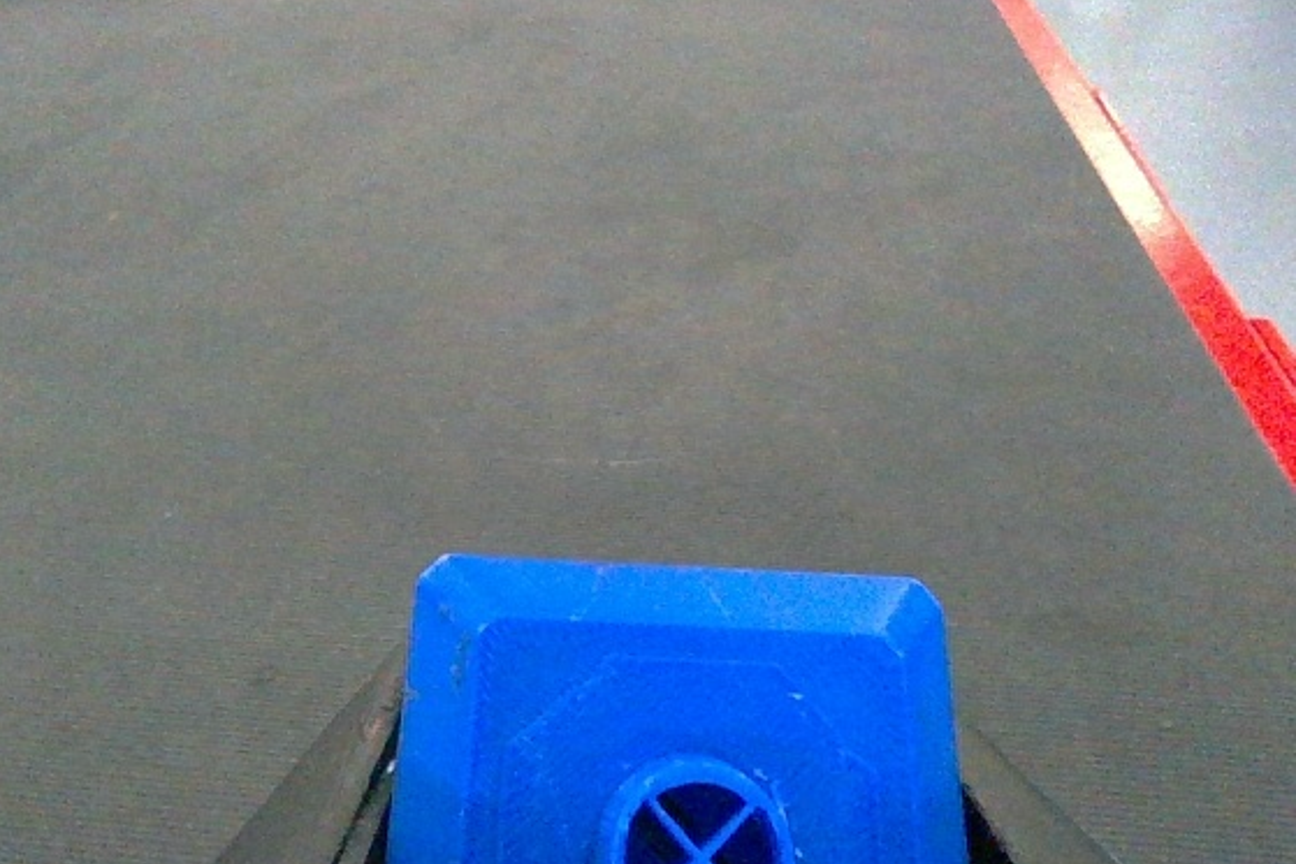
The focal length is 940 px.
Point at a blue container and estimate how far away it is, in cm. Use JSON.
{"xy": [685, 772], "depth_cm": 6.7}
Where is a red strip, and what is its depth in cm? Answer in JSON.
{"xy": [1241, 350], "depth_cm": 43.4}
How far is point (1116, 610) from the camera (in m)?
0.332
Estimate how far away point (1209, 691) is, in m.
0.307
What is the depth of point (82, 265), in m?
0.550
